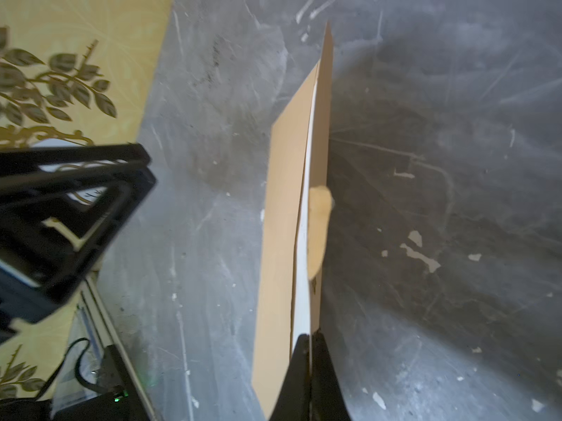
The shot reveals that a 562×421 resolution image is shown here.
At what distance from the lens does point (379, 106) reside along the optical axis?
162 mm

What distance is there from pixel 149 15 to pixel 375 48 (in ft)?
1.647

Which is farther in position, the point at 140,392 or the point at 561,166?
the point at 140,392

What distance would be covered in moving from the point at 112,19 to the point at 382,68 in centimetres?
51.5

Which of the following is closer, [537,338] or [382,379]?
[537,338]

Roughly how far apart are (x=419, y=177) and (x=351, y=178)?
45 millimetres

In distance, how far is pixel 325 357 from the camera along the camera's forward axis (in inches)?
3.08

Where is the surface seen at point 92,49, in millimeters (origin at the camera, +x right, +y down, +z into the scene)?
(-319, -256, 445)

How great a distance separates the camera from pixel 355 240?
159 mm

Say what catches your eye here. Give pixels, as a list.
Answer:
- letter paper (304,292)

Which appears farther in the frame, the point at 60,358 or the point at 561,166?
the point at 60,358

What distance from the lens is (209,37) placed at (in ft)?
1.101

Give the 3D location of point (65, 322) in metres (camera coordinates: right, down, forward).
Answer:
(-0.426, 0.210, 0.521)

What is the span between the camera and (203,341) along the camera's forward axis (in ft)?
0.824

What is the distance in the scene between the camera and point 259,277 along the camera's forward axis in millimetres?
213

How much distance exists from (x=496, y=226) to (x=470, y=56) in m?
0.095

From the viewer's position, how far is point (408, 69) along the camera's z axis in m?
0.152

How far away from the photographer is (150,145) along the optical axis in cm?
41.4
